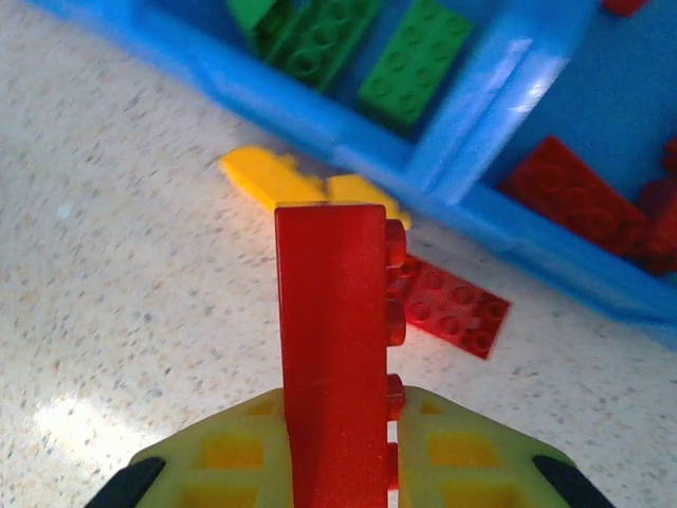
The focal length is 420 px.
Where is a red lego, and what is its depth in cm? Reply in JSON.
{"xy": [340, 325], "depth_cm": 7.5}
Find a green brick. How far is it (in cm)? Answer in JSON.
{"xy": [405, 78], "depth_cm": 20.5}
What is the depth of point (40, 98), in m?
0.223
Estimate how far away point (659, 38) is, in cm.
23.1
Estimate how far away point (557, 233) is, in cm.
16.7
